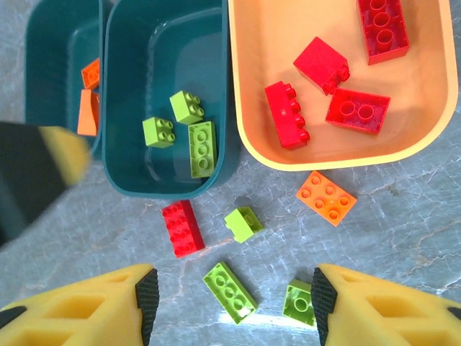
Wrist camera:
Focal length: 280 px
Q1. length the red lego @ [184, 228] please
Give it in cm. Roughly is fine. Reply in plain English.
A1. In real life, the red lego @ [184, 228] is about 6 cm long.

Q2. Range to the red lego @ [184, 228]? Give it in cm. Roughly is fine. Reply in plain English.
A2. The z-distance from the camera to the red lego @ [184, 228] is 34 cm.

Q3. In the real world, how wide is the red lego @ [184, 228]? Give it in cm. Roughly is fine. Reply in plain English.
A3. The red lego @ [184, 228] measures 4 cm across.

